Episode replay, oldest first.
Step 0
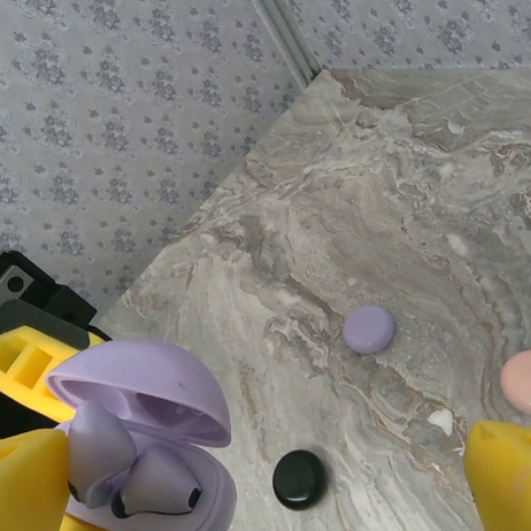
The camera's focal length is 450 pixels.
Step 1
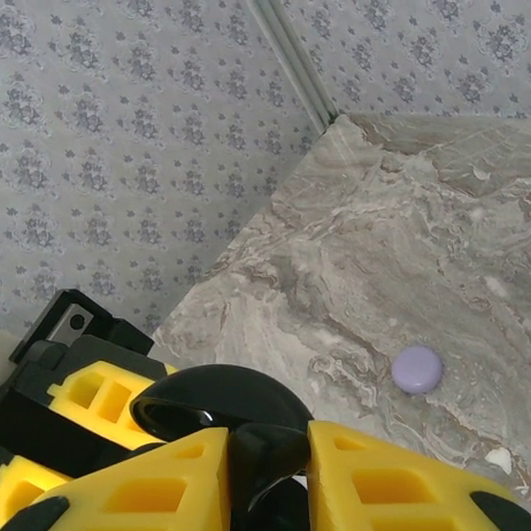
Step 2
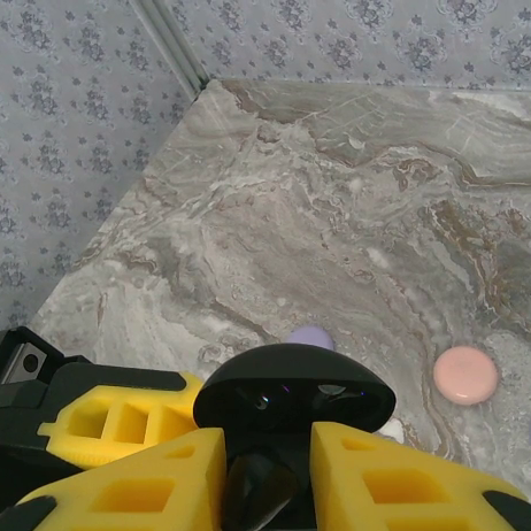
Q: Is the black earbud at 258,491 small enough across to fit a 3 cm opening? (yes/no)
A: Yes
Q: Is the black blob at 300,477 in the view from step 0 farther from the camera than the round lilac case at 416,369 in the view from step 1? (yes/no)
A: No
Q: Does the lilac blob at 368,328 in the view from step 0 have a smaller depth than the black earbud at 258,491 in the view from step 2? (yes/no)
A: No
